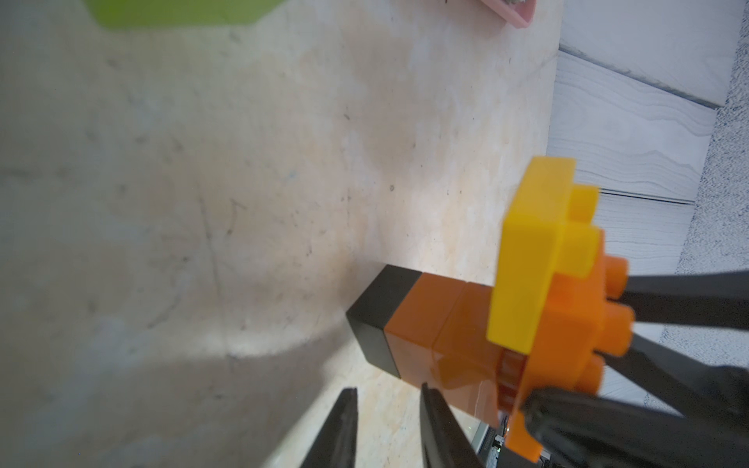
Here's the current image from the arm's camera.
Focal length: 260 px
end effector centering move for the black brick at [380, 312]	Left 0.1 centimetres, then up 2.4 centimetres
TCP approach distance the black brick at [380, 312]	1.5 centimetres
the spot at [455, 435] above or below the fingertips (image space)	Below
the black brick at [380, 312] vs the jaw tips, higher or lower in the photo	Higher
